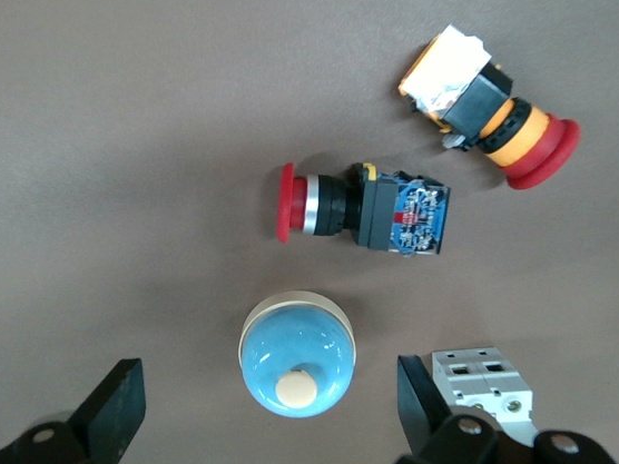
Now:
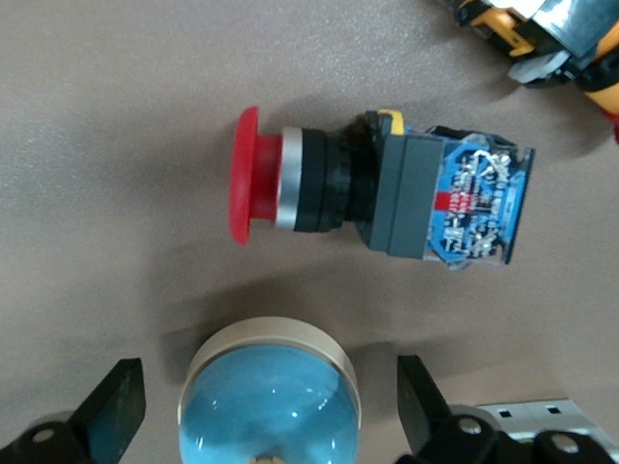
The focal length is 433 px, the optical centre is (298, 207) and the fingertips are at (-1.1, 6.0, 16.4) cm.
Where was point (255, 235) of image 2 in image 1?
[291, 237]
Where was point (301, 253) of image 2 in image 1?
[317, 249]
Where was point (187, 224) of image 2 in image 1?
[246, 230]
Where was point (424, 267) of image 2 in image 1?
[389, 256]
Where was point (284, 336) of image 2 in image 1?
[307, 301]
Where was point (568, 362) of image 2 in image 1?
[491, 321]
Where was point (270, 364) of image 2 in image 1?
[298, 318]
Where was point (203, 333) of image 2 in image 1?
[253, 301]
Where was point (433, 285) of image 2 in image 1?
[395, 267]
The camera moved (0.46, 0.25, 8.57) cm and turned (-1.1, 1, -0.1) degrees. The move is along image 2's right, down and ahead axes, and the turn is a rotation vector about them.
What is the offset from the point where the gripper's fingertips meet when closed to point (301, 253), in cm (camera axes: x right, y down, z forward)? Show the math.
In image 1: (317, 249)
Lens distortion: small
Corrected for the turn = (317, 249) rotated by (1.1, -1, 0.1) degrees = (309, 241)
Parallax in y = 241 - 253 = -12 px
Pixels from centre = 241 - 207 = 34 px
Depth = (focal length * move down - pixels from centre * move ahead) / parallax = (433 * 0.25 - 34 * 8.57) / (-12) = (108.25 - 291.38) / (-12) = -183.13 / (-12) = 15.3 cm
Right of the camera = (x - centre x) * depth / focal length = (301 - 298) * 15.3 / 433 = 0.1 cm
Down from the camera = (y - centre y) * depth / focal length = (253 - 207) * 15.3 / 433 = 1.6 cm
From the fingertips = (right, down, depth) - fingertips = (0.1, 1.6, 15.3) - (-1.1, 6.0, 16.4) = (1.2, -4.4, -1.1) cm
Between the fingers? no
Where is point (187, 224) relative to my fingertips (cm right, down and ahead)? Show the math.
In image 1: (246, 230)
Lens distortion: small
Corrected for the turn = (246, 230) rotated by (1.1, -1, 0.1) degrees = (238, 222)
Parallax in x = 238 - 187 = 51 px
Pixels from centre = 238 - 298 = -60 px
Depth = (focal length * move right - pixels from centre * move ahead) / parallax = (433 * 0.46 - (-60) * 8.57) / 51 = (199.18 - (-514.2)) / 51 = 713.38 / 51 = 14.0 cm
Right of the camera = (x - centre x) * depth / focal length = (187 - 298) * 14.0 / 433 = -3.6 cm
Down from the camera = (y - centre y) * depth / focal length = (224 - 207) * 14.0 / 433 = 0.5 cm
From the fingertips = (right, down, depth) - fingertips = (-3.6, 0.5, 14.0) - (-1.1, 6.0, 16.4) = (-2.5, -5.5, -2.4) cm
Between the fingers? no
